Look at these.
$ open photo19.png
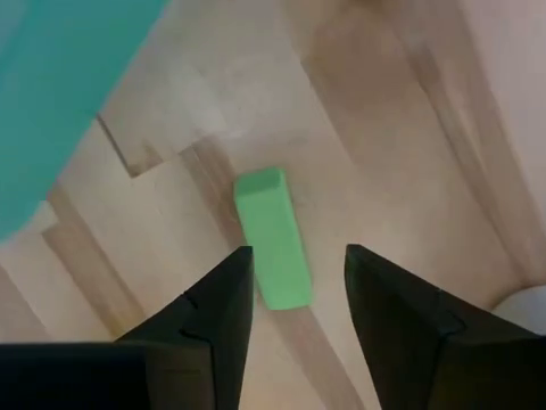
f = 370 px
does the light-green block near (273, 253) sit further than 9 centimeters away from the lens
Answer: Yes.
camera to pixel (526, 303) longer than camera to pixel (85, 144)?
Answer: No.
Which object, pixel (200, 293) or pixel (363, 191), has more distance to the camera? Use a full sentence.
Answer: When pixel (200, 293) and pixel (363, 191) are compared by camera distance, the farther is pixel (363, 191).
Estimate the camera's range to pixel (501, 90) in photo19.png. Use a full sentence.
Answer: The scene depth at pixel (501, 90) in photo19.png is 13.9 centimeters.
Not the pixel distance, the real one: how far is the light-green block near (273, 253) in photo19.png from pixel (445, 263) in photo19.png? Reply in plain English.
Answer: Straight-line distance, the light-green block near (273, 253) in photo19.png to pixel (445, 263) in photo19.png: 7.3 centimeters.
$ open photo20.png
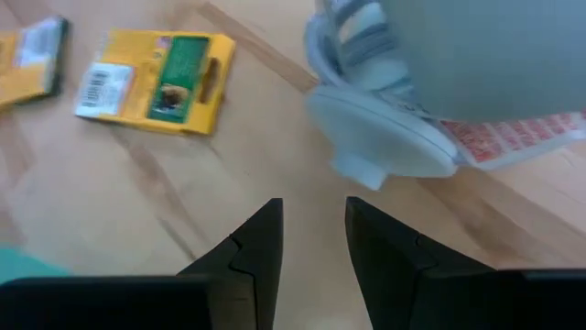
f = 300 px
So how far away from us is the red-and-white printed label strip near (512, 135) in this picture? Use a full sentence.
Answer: The estimated depth of the red-and-white printed label strip near (512, 135) from the camera is 9.9 centimeters.
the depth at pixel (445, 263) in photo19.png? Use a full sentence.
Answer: The z-distance from the camera to pixel (445, 263) in photo19.png is 15.7 centimeters.
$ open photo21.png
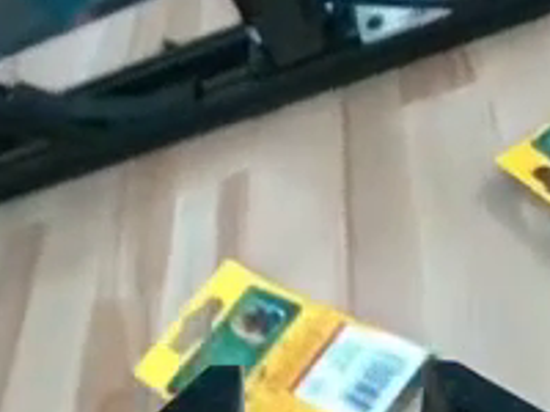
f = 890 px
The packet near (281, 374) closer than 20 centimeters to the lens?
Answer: No.
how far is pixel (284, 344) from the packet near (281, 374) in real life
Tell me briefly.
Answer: Straight-line distance, the packet near (281, 374) to pixel (284, 344): 1.6 centimeters.
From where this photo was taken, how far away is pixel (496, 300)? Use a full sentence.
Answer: The camera sees pixel (496, 300) at a depth of 36.2 centimeters.
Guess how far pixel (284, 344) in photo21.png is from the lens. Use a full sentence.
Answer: The scene depth at pixel (284, 344) in photo21.png is 37.7 centimeters.
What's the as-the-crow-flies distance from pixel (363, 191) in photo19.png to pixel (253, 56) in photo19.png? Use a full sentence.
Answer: distance from pixel (363, 191) in photo19.png to pixel (253, 56) in photo19.png is roughly 7.1 centimeters
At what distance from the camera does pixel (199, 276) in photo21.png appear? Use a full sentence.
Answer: Pixel (199, 276) in photo21.png lies at roughly 44.6 centimeters from the camera.
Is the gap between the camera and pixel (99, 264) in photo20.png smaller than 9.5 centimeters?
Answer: No.
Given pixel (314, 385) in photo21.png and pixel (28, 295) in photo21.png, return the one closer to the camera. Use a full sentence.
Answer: Of pixel (314, 385) in photo21.png and pixel (28, 295) in photo21.png, the shallower in depth is pixel (314, 385) in photo21.png.
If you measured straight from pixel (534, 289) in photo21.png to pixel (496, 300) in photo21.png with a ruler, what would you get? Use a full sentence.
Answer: From pixel (534, 289) in photo21.png to pixel (496, 300) in photo21.png it is 1.6 centimeters.
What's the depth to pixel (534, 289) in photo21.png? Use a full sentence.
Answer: The estimated depth of pixel (534, 289) in photo21.png from the camera is 35.7 centimeters.
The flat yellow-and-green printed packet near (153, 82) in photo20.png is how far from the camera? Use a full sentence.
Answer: Judging by eye, the flat yellow-and-green printed packet near (153, 82) in photo20.png is 20.6 centimeters from the camera.
